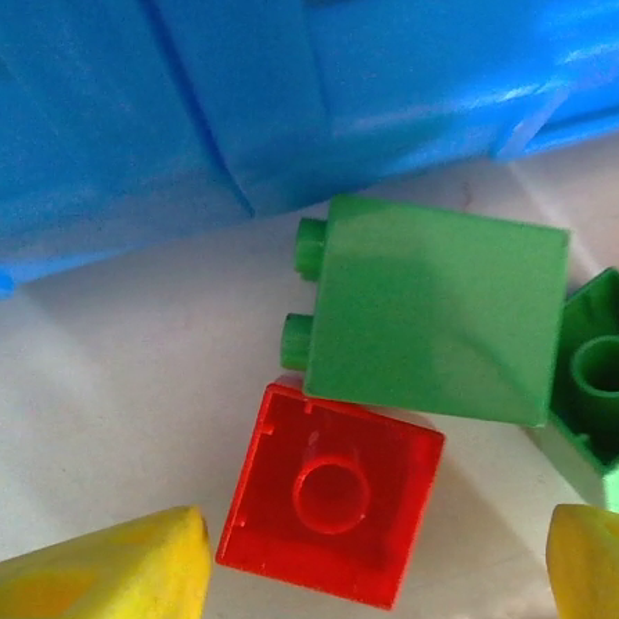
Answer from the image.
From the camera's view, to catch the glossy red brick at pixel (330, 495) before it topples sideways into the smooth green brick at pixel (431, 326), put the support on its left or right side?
Right

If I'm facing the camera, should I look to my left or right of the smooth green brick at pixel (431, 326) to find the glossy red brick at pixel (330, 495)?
Right

